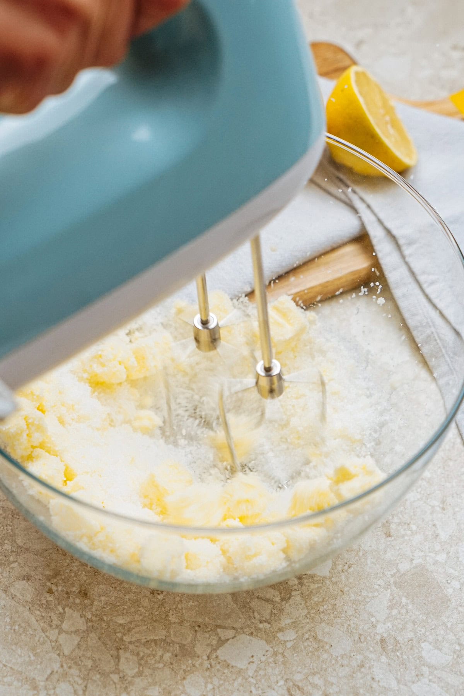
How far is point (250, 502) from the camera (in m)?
0.658
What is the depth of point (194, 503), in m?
0.657
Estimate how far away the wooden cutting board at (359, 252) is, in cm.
74.5
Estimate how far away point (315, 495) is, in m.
0.650
